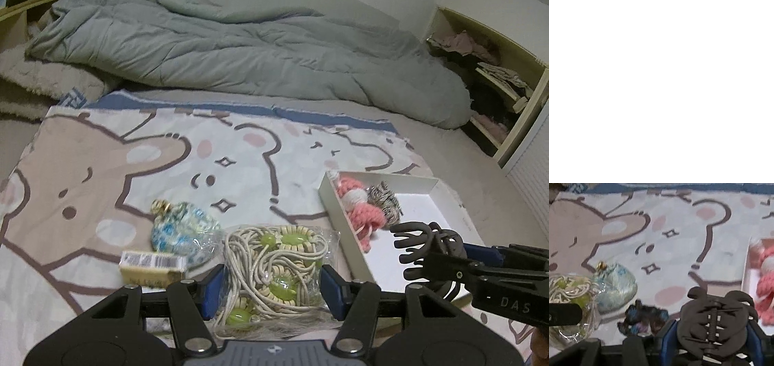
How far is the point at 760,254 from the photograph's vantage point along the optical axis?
1.207 ft

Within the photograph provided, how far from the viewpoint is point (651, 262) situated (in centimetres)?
46.0

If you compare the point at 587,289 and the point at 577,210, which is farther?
the point at 577,210

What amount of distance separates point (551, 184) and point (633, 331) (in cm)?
72.2

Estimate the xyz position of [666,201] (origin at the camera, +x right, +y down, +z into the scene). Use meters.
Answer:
(0.009, -0.178, 0.584)

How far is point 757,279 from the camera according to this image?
0.37 m

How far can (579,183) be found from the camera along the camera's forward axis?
29.15 inches

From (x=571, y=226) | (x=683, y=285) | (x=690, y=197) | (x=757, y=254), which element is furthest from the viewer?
(x=571, y=226)

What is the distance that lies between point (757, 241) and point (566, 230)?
1.596 ft

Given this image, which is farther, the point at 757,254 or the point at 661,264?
the point at 661,264

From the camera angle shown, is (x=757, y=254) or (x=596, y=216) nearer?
(x=757, y=254)

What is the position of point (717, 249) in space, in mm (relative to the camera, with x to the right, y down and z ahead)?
(104, -47, 448)

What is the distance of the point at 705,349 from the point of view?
0.383 ft

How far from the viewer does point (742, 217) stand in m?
0.49

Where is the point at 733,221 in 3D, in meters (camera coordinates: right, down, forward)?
(0.150, -0.111, 0.492)

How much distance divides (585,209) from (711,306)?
0.61 meters

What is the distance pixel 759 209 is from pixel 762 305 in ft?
0.90

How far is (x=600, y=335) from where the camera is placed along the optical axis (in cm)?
37.4

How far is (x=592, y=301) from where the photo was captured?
219 millimetres

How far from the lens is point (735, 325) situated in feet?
0.40

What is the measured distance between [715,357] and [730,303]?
0.03 meters

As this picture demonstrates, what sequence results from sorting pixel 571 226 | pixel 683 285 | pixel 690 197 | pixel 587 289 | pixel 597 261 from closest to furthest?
pixel 587 289 → pixel 683 285 → pixel 597 261 → pixel 690 197 → pixel 571 226

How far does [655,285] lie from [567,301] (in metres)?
0.22
